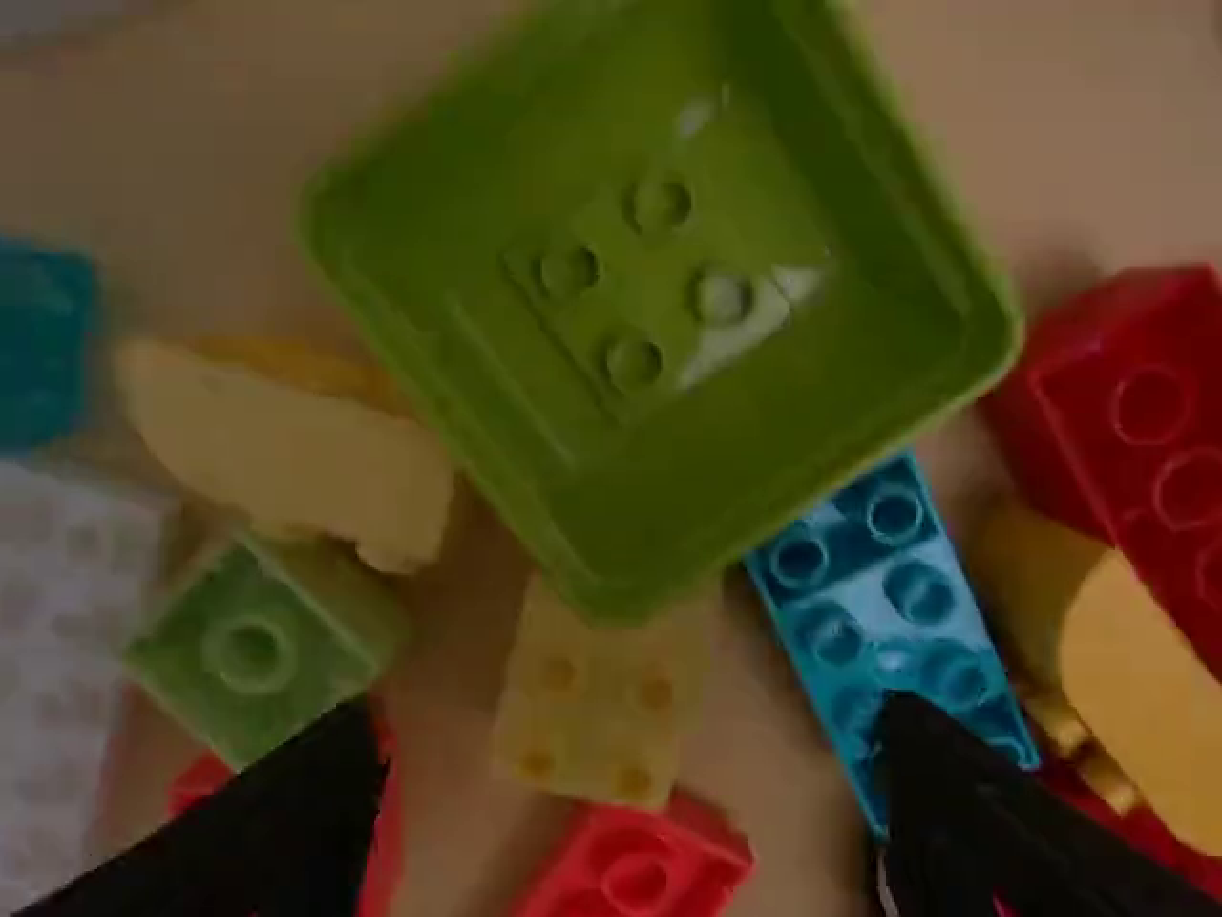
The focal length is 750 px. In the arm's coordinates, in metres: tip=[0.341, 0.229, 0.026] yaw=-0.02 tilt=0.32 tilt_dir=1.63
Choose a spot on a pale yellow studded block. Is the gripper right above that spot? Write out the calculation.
Pale yellow studded block: pixel (610, 696)
Spot straight below the gripper: (635, 641)
Error right in the picture ≈ -0.004 m
Error up in the picture ≈ -0.010 m
Picture right, in the arm's axes = (cos(yaw), sin(yaw)) = (cos(-0.02), sin(-0.02)) = (1.000, -0.020)
Picture up, in the arm's axes = (-sin(yaw), cos(yaw)) = (0.020, 1.000)
Move = error right × picture right + error up × picture up = -0.004 × (1.000, -0.020) + (-0.010) × (0.020, 1.000) = (-0.004, -0.010) m
New position = tip + move = (0.341, 0.229) + (-0.004, -0.010) = (0.337, 0.219) m
Distance to move = √((-0.004)² + (-0.010)²) = 0.011 m
Lined up (within 0.02 m)? 0.011 < 0.02, so yes
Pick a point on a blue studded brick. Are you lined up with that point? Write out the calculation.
Blue studded brick: pixel (888, 612)
Spot straight below the gripper: (635, 641)
Error right in the picture ≈ 0.043 m
Error up in the picture ≈ 0.005 m
Picture right, in the arm's axes = (cos(yaw), sin(yaw)) = (cos(-0.02), sin(-0.02)) = (1.000, -0.020)
Picture up, in the arm's axes = (-sin(yaw), cos(yaw)) = (0.020, 1.000)
Move = error right × picture right + error up × picture up = 0.043 × (1.000, -0.020) + 0.005 × (0.020, 1.000) = (0.043, 0.004) m
New position = tip + move = (0.341, 0.229) + (0.043, 0.004) = (0.384, 0.233) m
Distance to move = √(0.043² + 0.004²) = 0.043 m
Lined up (within 0.02 m)? 0.043 ≥ 0.02, so no
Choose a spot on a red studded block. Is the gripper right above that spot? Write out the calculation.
Red studded block: pixel (642, 860)
Spot straight below the gripper: (635, 641)
Error right in the picture ≈ 0.001 m
Error up in the picture ≈ -0.048 m
Picture right, in the arm's axes = (cos(yaw), sin(yaw)) = (cos(-0.02), sin(-0.02)) = (1.000, -0.020)
Picture up, in the arm's axes = (-sin(yaw), cos(yaw)) = (0.020, 1.000)
Move = error right × picture right + error up × picture up = 0.001 × (1.000, -0.020) + (-0.048) × (0.020, 1.000) = (0.000, -0.048) m
New position = tip + move = (0.341, 0.229) + (0.000, -0.048) = (0.341, 0.181) m
Distance to move = √(0.000² + (-0.048)²) = 0.048 m
Lined up (within 0.02 m)? 0.048 ≥ 0.02, so no
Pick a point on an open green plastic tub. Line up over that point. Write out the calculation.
Open green plastic tub: pixel (659, 306)
Spot straight below the gripper: (635, 641)
Error right in the picture ≈ 0.004 m
Error up in the picture ≈ 0.055 m
Picture right, in the arm's axes = (cos(yaw), sin(yaw)) = (cos(-0.02), sin(-0.02)) = (1.000, -0.020)
Picture up, in the arm's axes = (-sin(yaw), cos(yaw)) = (0.020, 1.000)
Move = error right × picture right + error up × picture up = 0.004 × (1.000, -0.020) + 0.055 × (0.020, 1.000) = (0.005, 0.055) m
New position = tip + move = (0.341, 0.229) + (0.005, 0.055) = (0.346, 0.284) m
Distance to move = √(0.005² + 0.055²) = 0.055 m
Lined up already (within 0.02 m)? 0.055 ≥ 0.02, so no
